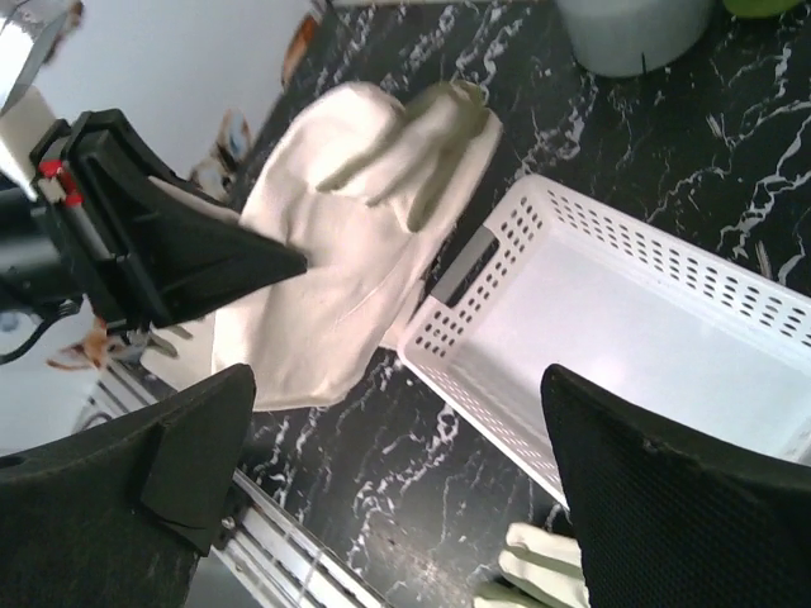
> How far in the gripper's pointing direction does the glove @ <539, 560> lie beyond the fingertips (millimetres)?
24 mm
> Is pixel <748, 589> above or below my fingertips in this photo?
Below
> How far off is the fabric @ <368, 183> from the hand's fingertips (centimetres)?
12.6 cm
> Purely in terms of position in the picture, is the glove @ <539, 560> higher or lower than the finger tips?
Lower
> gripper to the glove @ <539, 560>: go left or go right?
Right
